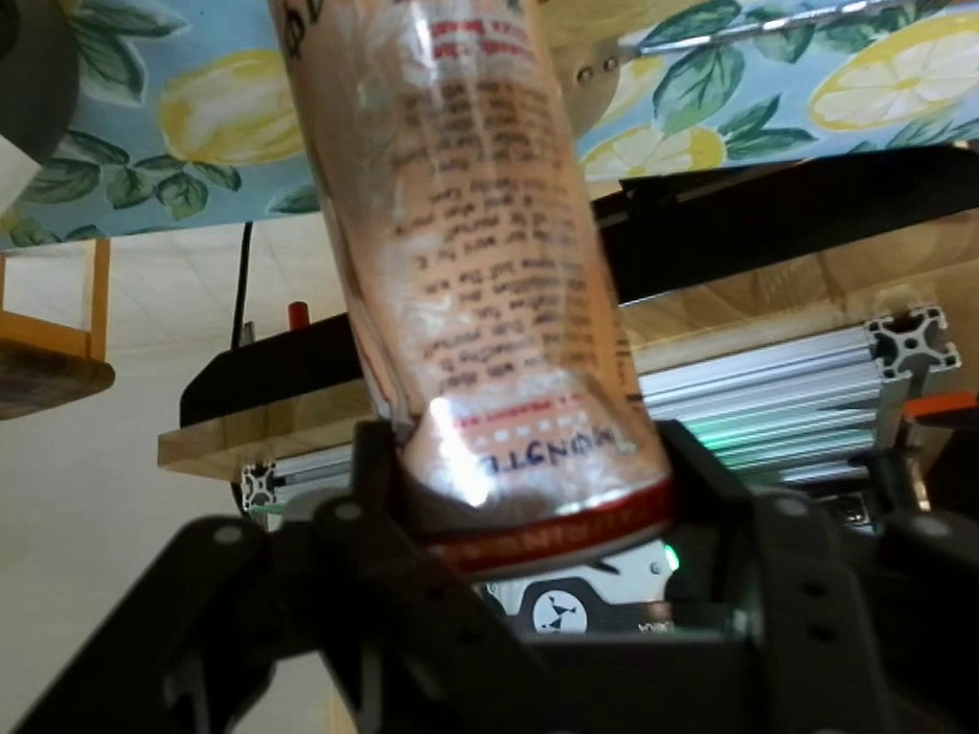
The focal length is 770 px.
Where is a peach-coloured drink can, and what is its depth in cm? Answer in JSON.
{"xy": [493, 345], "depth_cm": 13.8}
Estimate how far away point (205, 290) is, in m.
2.27
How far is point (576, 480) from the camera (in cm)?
13.3
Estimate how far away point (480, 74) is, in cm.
14.3
